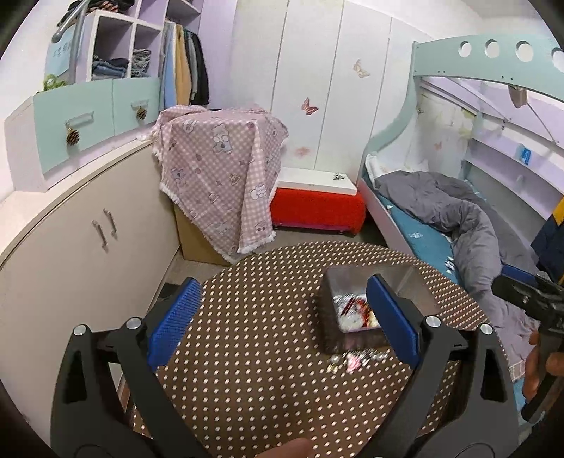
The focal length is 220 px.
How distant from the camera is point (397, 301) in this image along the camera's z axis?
0.269ft

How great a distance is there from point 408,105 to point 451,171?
0.807m

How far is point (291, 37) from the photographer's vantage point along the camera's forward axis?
1124 millimetres

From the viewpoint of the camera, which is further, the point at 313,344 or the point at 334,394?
the point at 313,344

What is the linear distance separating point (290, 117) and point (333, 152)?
41.9cm

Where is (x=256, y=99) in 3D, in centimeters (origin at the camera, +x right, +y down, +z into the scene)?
(-19.2, -84.1, 137.7)

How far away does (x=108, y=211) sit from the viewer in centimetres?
54.6

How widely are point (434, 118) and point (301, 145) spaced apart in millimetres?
1197

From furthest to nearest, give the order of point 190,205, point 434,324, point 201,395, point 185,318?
point 190,205 > point 201,395 > point 185,318 > point 434,324

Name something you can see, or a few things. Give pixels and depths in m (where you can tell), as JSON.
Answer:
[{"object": "shiny metal tin", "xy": [352, 344], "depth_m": 0.198}, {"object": "beige cabinet", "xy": [88, 240]}]

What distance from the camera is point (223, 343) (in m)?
0.218

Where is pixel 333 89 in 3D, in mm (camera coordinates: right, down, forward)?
(363, -920, 1337)

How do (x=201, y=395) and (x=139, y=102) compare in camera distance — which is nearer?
(x=201, y=395)

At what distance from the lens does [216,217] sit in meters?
1.005

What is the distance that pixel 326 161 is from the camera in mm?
1638

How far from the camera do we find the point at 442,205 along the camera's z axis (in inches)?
39.68

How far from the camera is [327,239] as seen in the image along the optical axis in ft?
5.084

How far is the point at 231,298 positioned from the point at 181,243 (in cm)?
103.0
